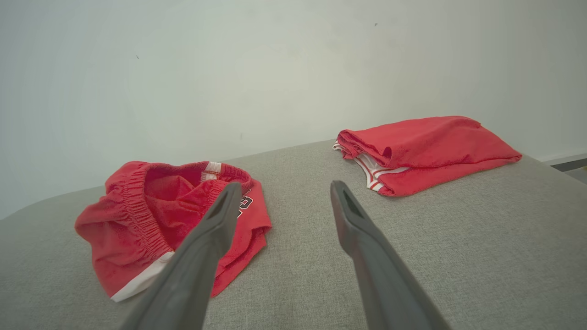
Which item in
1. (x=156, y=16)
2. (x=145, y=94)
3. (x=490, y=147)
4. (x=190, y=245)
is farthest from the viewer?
(x=145, y=94)

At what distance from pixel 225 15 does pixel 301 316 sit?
2.000 ft

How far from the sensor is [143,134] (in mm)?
629

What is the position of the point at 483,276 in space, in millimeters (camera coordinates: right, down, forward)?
(157, 77, 177)

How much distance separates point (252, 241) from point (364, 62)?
0.54 m

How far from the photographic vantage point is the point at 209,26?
514 millimetres

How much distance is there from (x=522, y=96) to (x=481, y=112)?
0.12 meters

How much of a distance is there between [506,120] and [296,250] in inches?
31.27

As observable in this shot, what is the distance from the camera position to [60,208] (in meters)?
0.41

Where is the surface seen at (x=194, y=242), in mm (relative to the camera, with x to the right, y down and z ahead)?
(-33, 20, 76)

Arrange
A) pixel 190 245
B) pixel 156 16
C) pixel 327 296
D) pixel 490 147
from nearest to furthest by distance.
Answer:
pixel 190 245 < pixel 327 296 < pixel 490 147 < pixel 156 16

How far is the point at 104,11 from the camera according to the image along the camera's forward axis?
0.49m

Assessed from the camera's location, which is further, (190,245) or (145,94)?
(145,94)

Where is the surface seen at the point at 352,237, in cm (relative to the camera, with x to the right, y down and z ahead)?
(2.2, 2.0, 8.2)

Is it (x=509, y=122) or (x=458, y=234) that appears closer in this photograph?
(x=458, y=234)

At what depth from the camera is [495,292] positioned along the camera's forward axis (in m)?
0.17

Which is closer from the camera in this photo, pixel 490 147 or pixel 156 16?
pixel 490 147

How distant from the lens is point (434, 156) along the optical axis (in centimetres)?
28.5

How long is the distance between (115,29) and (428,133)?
0.70 meters

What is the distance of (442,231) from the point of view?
8.65 inches

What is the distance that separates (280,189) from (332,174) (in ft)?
0.27

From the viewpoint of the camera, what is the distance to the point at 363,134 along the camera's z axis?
35.5cm

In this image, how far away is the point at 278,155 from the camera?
17.63 inches
